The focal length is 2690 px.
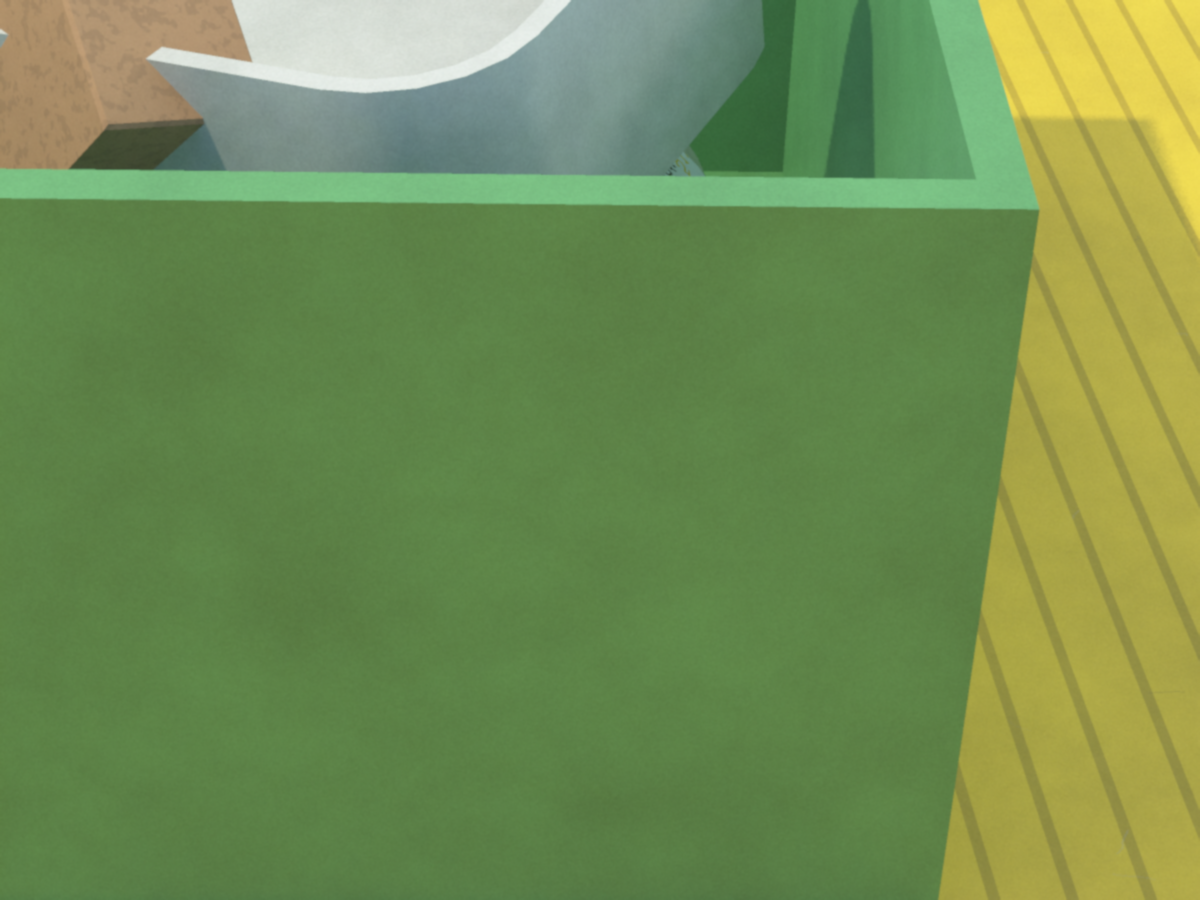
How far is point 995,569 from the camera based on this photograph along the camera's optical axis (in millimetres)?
648

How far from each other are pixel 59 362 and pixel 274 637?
0.236 ft

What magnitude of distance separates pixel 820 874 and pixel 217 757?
0.12 m

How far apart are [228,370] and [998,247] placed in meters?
0.14

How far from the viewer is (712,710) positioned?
52.3 centimetres

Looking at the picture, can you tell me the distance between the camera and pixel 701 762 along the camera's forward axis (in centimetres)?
53.1

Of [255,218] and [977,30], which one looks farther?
[977,30]

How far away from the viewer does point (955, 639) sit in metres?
0.51

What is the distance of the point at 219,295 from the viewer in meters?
0.46

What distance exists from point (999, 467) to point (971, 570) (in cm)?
2.4

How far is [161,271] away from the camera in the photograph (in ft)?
1.51

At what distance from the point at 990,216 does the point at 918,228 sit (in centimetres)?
1.2

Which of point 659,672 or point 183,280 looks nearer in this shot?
point 183,280

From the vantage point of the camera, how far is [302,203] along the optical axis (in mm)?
452

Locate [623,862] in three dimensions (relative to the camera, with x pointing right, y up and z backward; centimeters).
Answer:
(0.5, -8.4, -54.7)

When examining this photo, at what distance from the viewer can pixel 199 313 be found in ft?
1.52

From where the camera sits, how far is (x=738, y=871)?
21.64 inches

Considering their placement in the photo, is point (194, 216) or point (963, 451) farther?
point (963, 451)

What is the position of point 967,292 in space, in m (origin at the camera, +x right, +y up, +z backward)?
(0.064, 0.027, -0.466)

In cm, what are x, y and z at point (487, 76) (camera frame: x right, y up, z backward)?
(-2.0, 6.8, -48.8)

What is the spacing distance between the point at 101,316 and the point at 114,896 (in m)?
0.14
